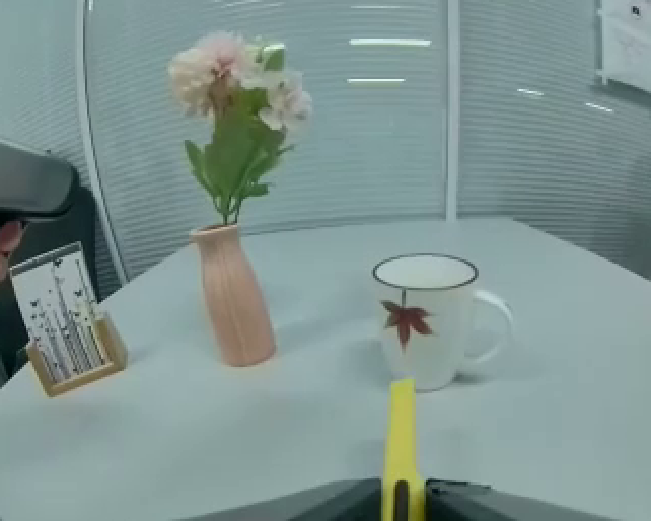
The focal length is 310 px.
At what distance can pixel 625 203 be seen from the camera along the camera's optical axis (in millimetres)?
851

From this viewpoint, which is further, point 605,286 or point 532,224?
point 532,224

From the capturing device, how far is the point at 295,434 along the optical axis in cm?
20.1

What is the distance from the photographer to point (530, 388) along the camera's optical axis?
0.646 feet

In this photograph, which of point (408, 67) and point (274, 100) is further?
point (408, 67)

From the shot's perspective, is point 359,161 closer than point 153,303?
No

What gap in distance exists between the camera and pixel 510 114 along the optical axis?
2.705 feet

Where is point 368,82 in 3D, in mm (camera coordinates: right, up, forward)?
(99, 503, 831)

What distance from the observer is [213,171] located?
267 mm

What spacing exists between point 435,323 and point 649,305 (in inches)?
15.25

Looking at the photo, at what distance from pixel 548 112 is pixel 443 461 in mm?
1098

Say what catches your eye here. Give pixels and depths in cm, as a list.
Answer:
- white mug (430, 319): 18.9 cm
- knife (402, 467): 10.3 cm

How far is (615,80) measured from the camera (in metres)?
0.718

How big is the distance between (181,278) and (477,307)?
1.840 feet

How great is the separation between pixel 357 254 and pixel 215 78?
0.437m

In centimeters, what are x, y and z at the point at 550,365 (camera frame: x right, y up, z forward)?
(20.3, -9.0, 21.7)

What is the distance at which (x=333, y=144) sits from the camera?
2.919 ft

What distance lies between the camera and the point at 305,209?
94.8cm
